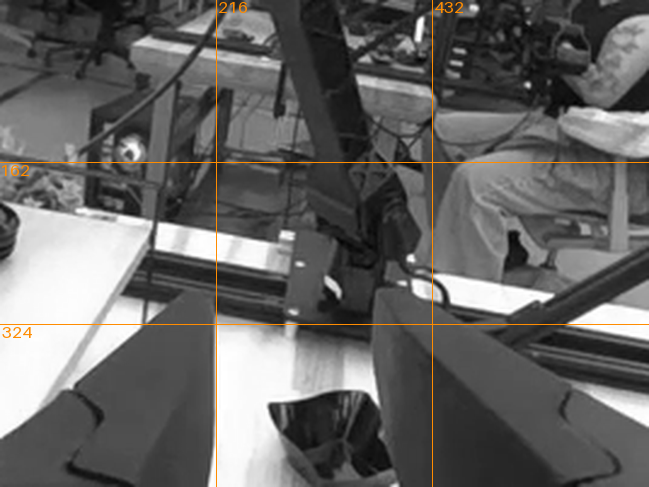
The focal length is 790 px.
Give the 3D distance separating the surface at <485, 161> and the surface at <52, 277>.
5.8 ft
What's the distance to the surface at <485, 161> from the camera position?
6.9 ft
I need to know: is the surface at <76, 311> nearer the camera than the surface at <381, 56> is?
yes
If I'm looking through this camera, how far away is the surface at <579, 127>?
6.4 ft
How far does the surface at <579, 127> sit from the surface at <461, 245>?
1.4 ft
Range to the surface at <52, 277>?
1.4 ft
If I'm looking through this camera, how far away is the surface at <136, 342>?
0.3 ft
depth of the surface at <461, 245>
7.0 ft
